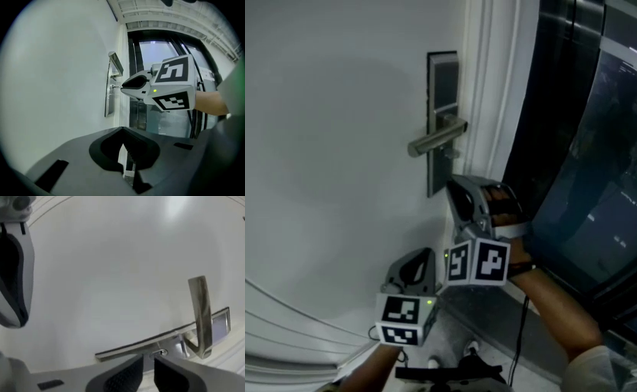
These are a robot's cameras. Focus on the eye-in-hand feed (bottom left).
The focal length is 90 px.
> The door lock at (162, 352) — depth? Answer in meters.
0.135 metres
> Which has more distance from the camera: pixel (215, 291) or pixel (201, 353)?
Pixel (215, 291)
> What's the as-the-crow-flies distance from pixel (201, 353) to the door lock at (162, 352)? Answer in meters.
0.070 metres
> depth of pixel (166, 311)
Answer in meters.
0.148 metres
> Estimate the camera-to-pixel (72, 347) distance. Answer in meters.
0.172 metres
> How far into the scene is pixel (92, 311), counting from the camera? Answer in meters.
0.166 metres
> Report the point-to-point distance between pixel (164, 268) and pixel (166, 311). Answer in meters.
0.076 metres
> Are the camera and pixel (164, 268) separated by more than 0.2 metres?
No
